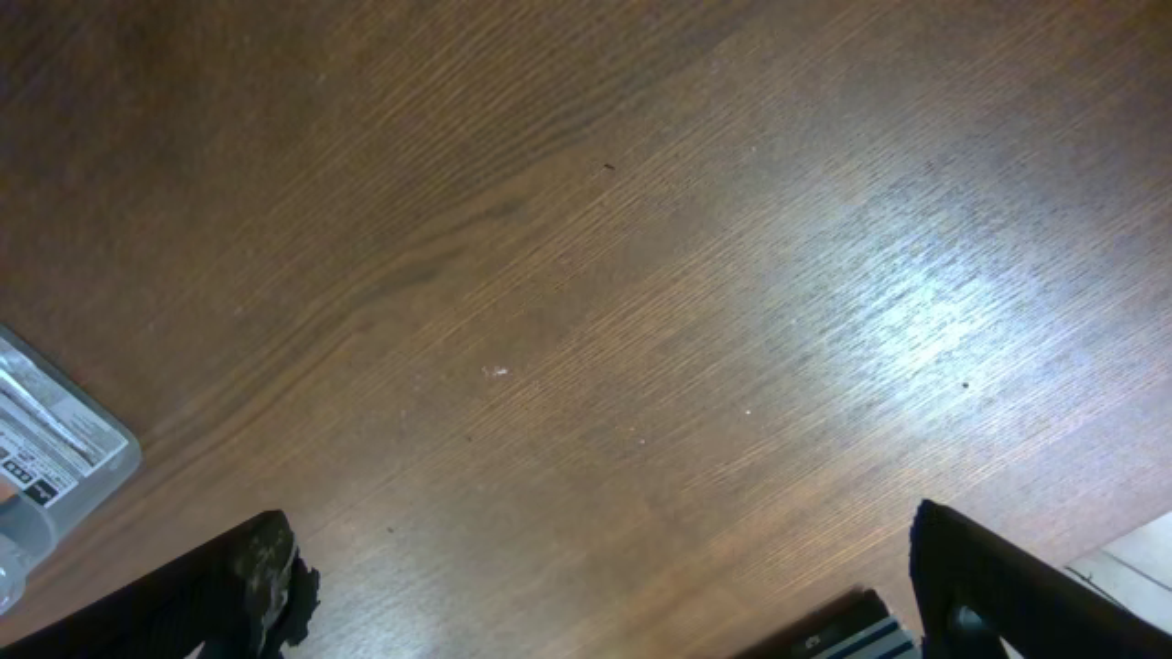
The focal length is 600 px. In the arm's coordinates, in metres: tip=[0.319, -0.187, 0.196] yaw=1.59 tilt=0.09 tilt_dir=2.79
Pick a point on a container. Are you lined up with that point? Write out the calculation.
Container: at (70, 456)
Where the gripper would land: (568, 257)
Gap right in the picture ≈ -0.236 m
Gap up in the picture ≈ -0.087 m
Picture right, in the arm's axes = (cos(yaw), sin(yaw)) = (cos(1.59), sin(1.59)) = (-0.019, 1.000)
Picture up, in the arm's axes = (-sin(yaw), cos(yaw)) = (-1.000, -0.019)
Move = gap right · picture right + gap up · picture up = -0.236 · (-0.019, 1.000) + (-0.087) · (-1.000, -0.019) = (0.091, -0.234) m
Goal = tip + move = (0.319, -0.187) + (0.091, -0.234) = (0.410, -0.421) m
Length of the move = √(0.091² + (-0.234)²) = 0.251 m
Lined up (within 0.02 m)? 0.251 ≥ 0.02, so no
